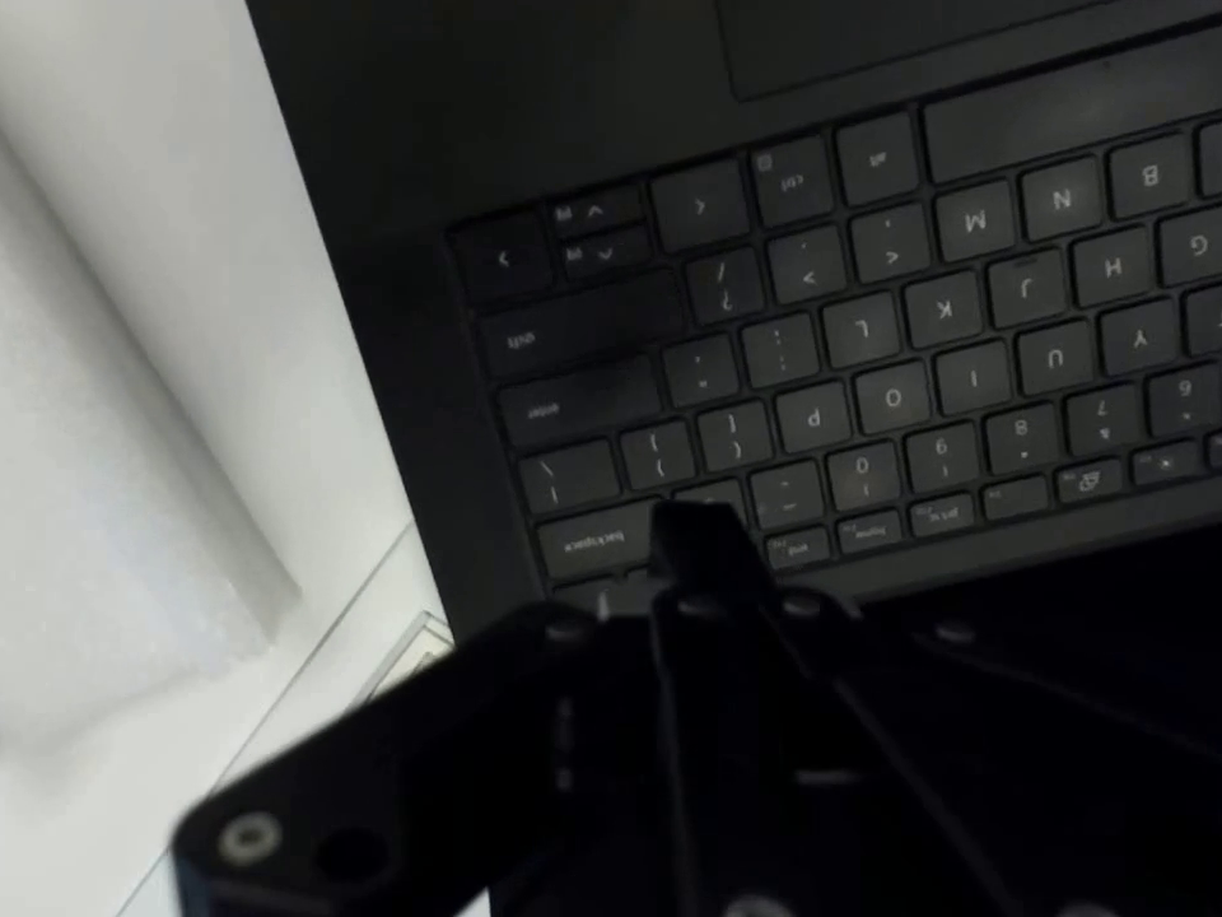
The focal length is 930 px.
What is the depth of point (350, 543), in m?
0.247
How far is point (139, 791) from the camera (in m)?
0.271
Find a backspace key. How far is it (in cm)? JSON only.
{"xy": [597, 539], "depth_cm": 23.9}
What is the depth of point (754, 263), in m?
0.216
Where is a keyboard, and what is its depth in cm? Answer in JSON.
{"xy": [892, 398], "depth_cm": 22.7}
